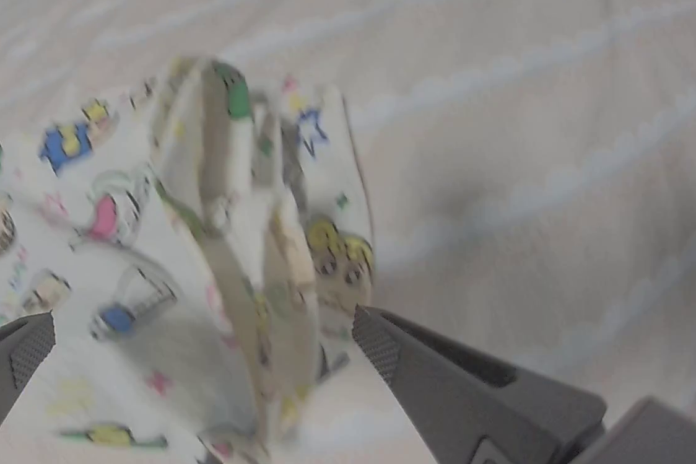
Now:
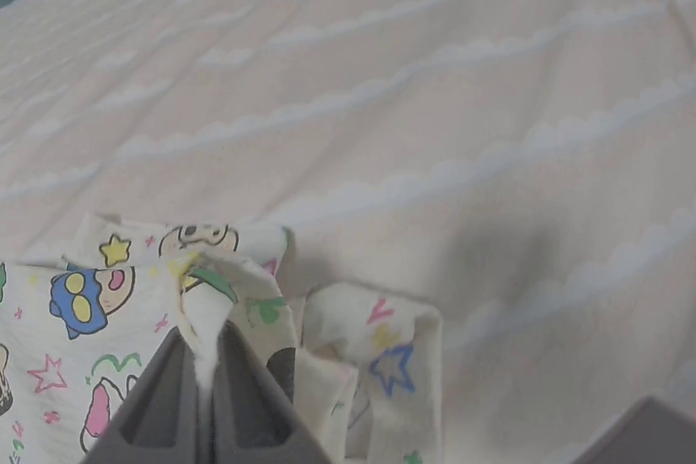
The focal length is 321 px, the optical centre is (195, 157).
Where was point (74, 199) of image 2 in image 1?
[57, 89]
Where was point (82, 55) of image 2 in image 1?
out of view
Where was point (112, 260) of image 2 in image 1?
[93, 117]
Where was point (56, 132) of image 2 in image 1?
[34, 50]
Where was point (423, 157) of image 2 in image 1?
[325, 8]
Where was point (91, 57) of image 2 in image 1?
out of view
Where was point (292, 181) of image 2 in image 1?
[229, 37]
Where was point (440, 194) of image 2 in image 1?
[338, 28]
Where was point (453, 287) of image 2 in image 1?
[352, 82]
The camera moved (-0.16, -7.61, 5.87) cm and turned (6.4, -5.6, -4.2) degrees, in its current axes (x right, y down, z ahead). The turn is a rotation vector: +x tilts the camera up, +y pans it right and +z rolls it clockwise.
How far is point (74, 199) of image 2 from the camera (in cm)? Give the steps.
Match in image 1: (57, 89)
Lens distortion: too large to triangulate
Estimated depth ≈ 25.4 cm
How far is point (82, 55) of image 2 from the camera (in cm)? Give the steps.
Match in image 1: out of view, so can't triangulate
Estimated depth ≈ 42.6 cm
